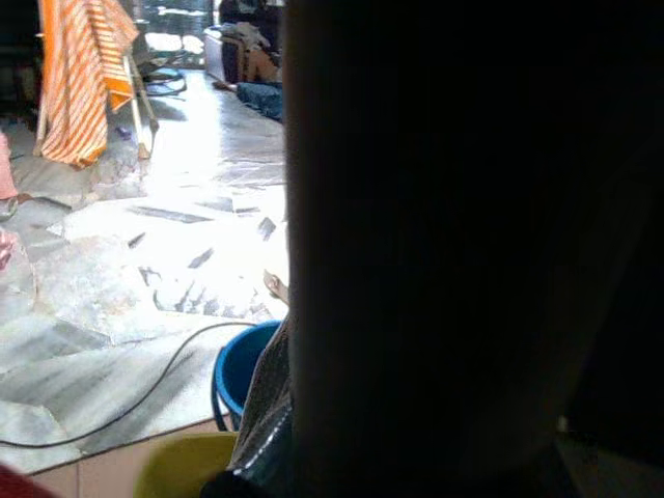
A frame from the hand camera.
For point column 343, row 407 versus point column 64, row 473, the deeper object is point column 64, row 473.
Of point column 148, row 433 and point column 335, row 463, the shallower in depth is point column 335, row 463.
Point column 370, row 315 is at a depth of 6.5 centimetres.
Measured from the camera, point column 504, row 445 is 6.6 centimetres away.
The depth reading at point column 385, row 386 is 6.5 centimetres.
